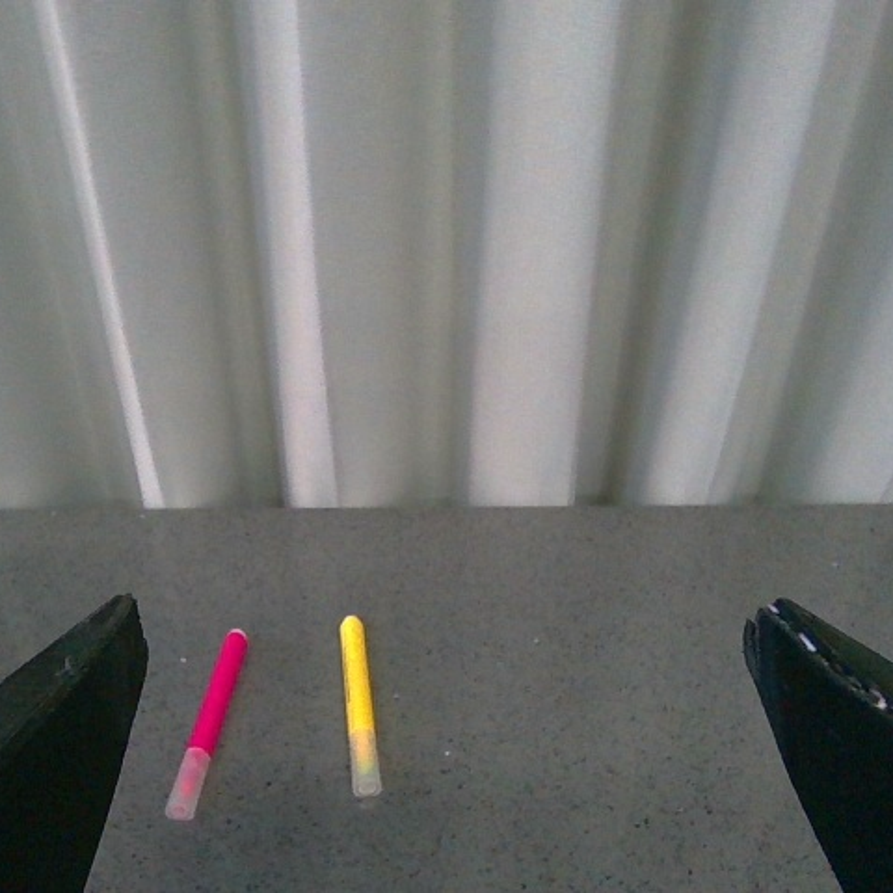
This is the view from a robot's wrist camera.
Q: To center the gripper on the yellow marker, go left or right?
A: Left
Q: Can you confirm the pink pen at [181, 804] lies to the right of the end effector? Answer yes or no.
A: No
